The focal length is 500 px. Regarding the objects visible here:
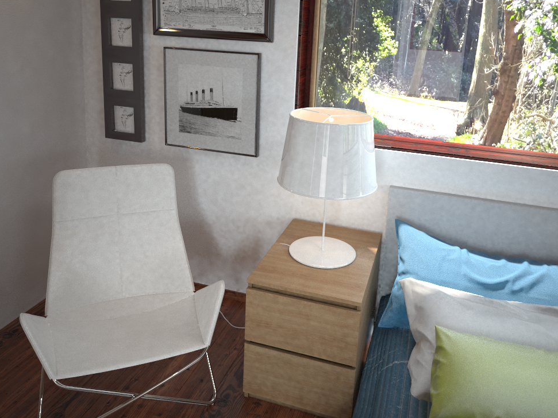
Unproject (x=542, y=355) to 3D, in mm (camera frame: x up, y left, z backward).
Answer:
(-438, -803, -1629)

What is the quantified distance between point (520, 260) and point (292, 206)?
3.34 ft

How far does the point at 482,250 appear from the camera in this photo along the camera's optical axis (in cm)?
223

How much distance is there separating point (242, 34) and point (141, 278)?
117 centimetres

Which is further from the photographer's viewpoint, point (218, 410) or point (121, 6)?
point (121, 6)

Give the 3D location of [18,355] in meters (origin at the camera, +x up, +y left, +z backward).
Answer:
(-0.61, 1.12, -2.31)

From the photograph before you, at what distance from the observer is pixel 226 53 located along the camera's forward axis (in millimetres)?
2273

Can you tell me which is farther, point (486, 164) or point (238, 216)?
point (238, 216)

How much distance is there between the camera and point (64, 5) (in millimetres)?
2358

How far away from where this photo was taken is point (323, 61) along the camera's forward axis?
2.33m

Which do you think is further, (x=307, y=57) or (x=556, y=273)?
(x=307, y=57)

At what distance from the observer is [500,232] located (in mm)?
2181

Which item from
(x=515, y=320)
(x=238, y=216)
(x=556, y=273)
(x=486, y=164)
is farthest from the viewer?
(x=238, y=216)

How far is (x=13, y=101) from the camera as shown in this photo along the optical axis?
7.26 feet

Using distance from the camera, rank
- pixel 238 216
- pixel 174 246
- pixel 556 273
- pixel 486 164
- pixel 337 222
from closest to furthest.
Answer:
pixel 556 273, pixel 486 164, pixel 174 246, pixel 337 222, pixel 238 216

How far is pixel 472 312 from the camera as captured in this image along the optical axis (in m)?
1.82

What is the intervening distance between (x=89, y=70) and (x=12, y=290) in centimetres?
113

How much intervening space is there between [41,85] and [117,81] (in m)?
0.36

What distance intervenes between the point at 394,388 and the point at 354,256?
524mm

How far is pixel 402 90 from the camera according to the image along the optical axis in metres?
2.26

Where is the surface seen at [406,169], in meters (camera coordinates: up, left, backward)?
(0.18, -0.57, -2.25)

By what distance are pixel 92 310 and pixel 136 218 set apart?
40cm

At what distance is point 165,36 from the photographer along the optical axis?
2384 millimetres
